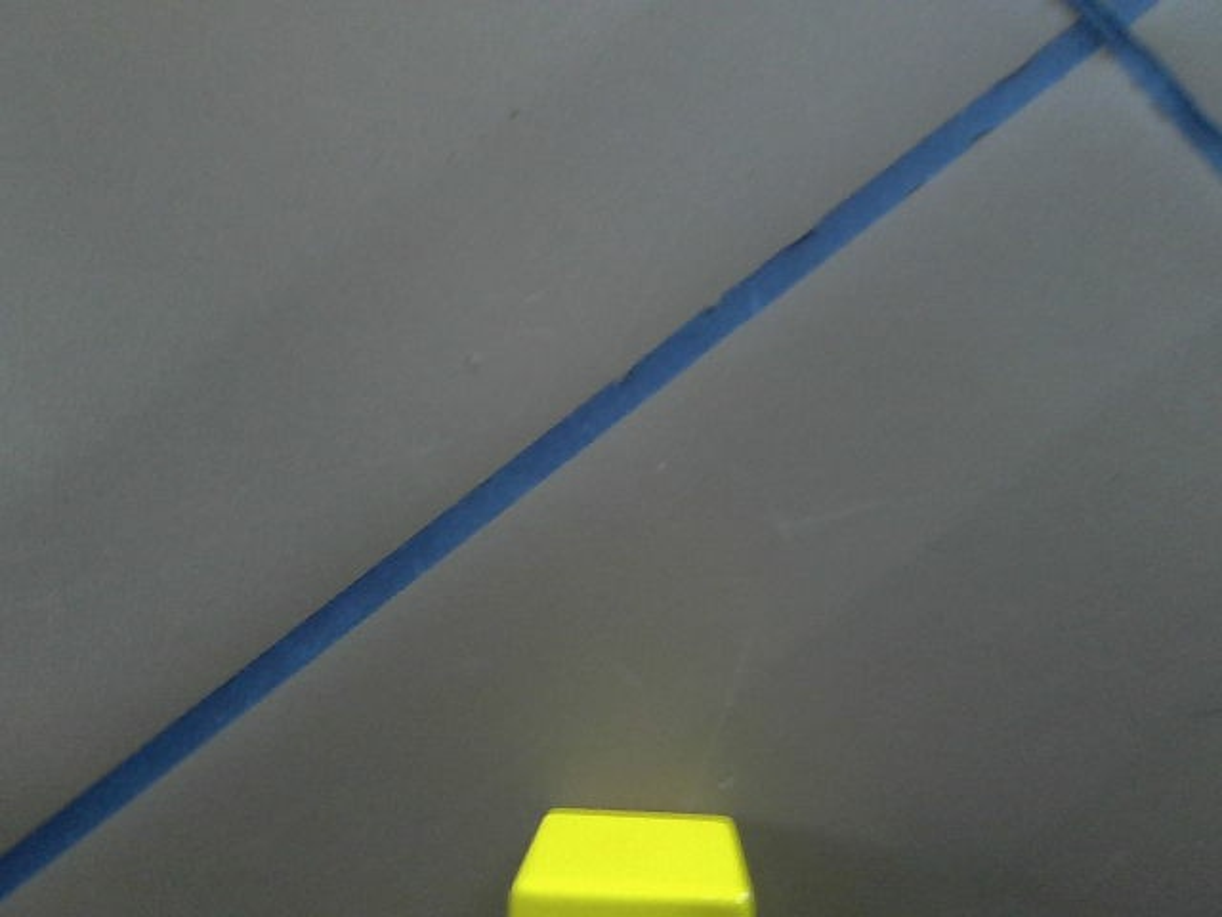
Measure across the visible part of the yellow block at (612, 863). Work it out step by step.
True span ≈ 5.0 cm
Opposite edges: (522, 863), (745, 863)
Apparent span = 745 - 522 = 223 px
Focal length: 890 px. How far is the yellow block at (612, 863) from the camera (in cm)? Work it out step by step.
Depth = focal length · true span / apparent span = 890 · 5.0 / 223 = 20.0 cm
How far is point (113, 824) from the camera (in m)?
0.24
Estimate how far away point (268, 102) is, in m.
0.25
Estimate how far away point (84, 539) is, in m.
0.24
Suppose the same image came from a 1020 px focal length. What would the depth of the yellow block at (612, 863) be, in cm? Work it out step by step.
Depth = focal length · true span / apparent span = 1020 · 5.0 / 223 = 22.9 cm
